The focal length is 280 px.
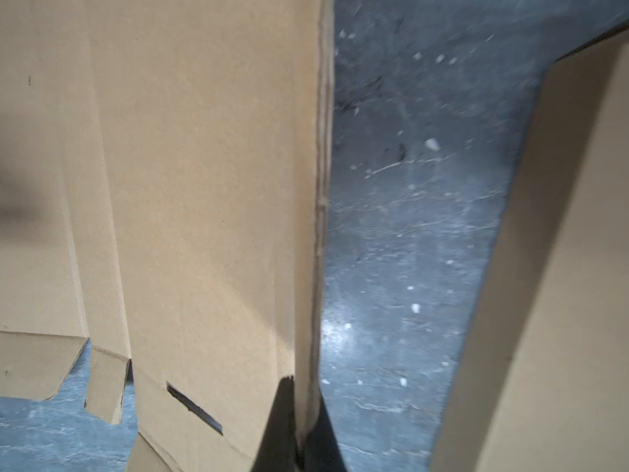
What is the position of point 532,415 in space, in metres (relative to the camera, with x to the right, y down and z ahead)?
(0.119, 0.092, 0.159)

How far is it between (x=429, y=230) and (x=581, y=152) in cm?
8.0

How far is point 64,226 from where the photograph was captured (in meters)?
0.200

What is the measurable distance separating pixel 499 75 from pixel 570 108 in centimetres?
4.4

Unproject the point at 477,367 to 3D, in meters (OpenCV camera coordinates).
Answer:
(0.105, 0.080, 0.186)

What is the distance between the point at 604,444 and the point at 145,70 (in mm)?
293

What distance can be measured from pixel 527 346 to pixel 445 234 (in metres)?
0.072

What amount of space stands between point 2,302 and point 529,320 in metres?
0.381

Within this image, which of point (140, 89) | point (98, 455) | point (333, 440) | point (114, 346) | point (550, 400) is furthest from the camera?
point (98, 455)

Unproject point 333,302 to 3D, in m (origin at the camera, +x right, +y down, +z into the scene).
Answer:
(0.013, 0.046, 0.205)

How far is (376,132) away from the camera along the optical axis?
18.1 cm

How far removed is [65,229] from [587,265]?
1.072 feet

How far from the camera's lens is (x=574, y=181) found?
0.449 feet

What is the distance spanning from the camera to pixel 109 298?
0.635 feet

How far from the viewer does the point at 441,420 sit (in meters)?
0.219

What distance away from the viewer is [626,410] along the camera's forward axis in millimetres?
153

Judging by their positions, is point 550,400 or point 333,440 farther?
point 550,400

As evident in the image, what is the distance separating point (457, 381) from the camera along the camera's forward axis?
20.6cm

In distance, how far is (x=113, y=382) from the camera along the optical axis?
206mm

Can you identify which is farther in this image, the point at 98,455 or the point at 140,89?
the point at 98,455

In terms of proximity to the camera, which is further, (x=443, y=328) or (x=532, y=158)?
(x=443, y=328)

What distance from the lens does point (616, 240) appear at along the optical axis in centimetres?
13.8

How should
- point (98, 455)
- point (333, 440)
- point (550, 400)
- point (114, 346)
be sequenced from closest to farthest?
point (333, 440)
point (550, 400)
point (114, 346)
point (98, 455)
